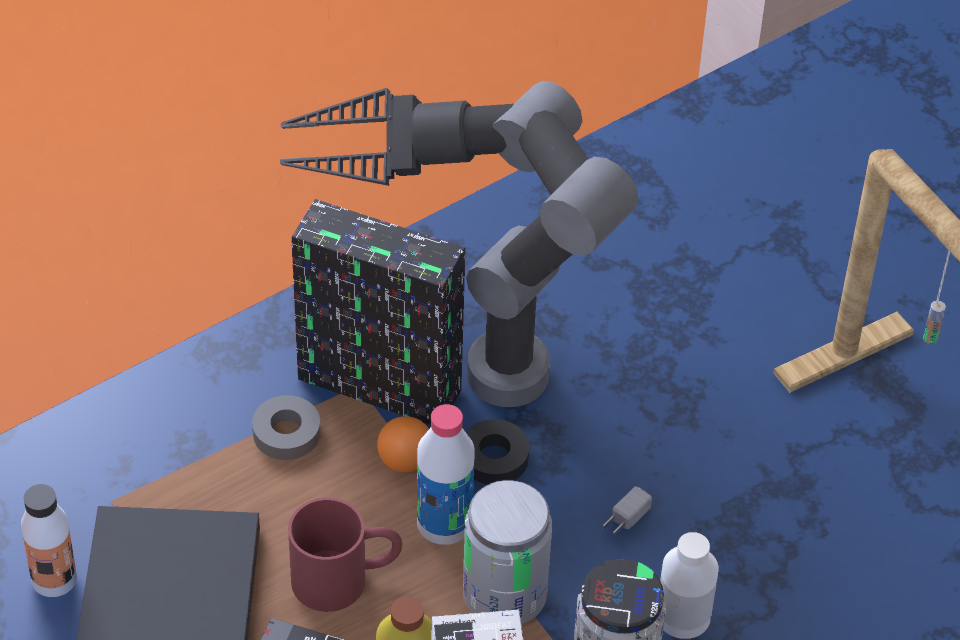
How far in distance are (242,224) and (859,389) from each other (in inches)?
55.44

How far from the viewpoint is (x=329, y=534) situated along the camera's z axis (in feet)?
8.41

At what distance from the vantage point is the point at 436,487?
2526 mm

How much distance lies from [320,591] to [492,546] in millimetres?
189

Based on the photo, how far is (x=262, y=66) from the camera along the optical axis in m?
4.13

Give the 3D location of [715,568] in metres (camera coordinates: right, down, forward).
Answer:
(0.223, 0.235, 2.480)

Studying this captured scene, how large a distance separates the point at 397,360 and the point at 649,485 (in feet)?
0.93

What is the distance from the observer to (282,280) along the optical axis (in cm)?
384.0

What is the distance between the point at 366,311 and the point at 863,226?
0.50 meters

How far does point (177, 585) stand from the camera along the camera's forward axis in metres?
2.52

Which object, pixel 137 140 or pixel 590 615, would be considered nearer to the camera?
pixel 590 615

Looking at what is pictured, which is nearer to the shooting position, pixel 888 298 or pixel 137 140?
pixel 888 298

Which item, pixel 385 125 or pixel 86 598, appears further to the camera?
pixel 385 125

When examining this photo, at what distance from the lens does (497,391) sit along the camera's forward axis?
2689mm

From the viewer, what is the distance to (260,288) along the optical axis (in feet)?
12.56

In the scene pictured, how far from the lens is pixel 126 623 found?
8.185ft

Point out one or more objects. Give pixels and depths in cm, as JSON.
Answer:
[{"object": "box", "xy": [378, 311], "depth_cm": 259.0}, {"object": "jar", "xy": [620, 603], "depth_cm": 237.5}]

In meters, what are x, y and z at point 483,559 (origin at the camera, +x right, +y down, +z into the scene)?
(0.003, 0.224, 2.455)
